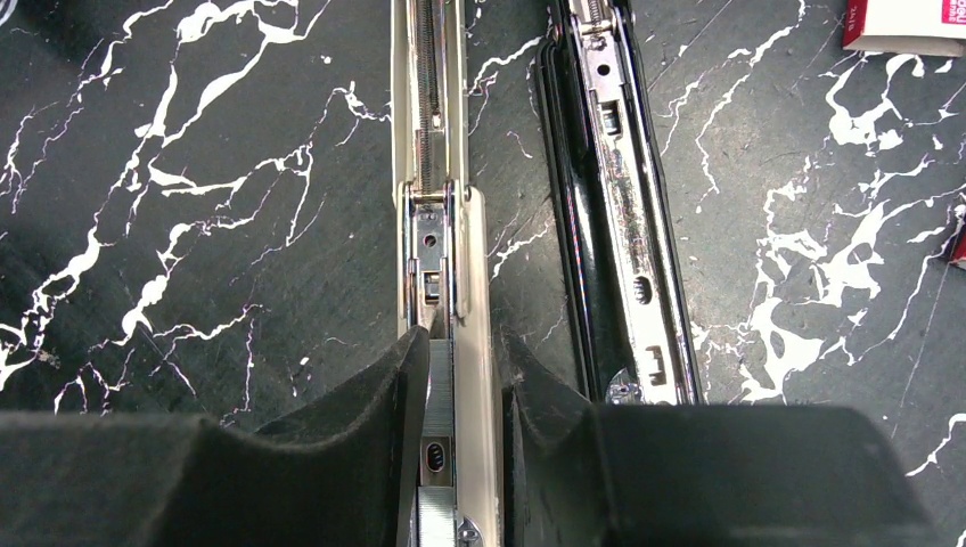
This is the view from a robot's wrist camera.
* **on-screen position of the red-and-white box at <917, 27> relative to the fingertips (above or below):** Above
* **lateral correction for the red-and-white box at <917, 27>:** Right
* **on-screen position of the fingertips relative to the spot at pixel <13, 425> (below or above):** Above
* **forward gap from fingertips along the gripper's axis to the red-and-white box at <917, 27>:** 8 cm
